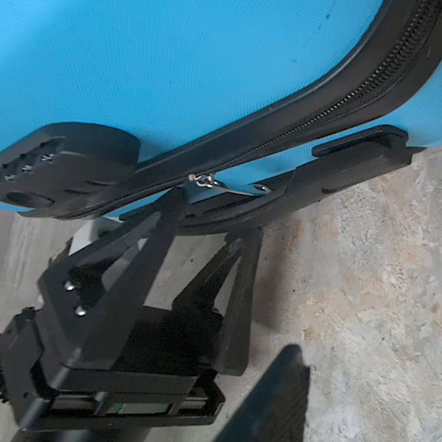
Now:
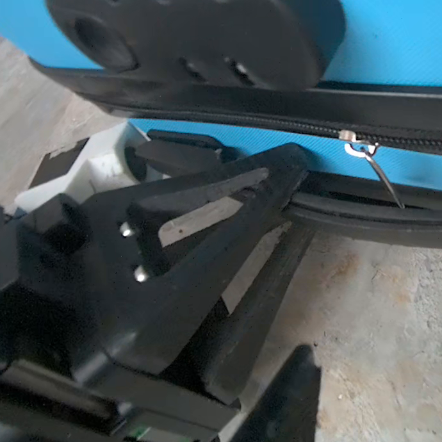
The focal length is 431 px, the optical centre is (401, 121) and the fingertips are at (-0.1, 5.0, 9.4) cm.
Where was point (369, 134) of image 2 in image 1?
[201, 171]
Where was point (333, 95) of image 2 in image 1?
[152, 167]
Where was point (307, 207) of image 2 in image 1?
[214, 221]
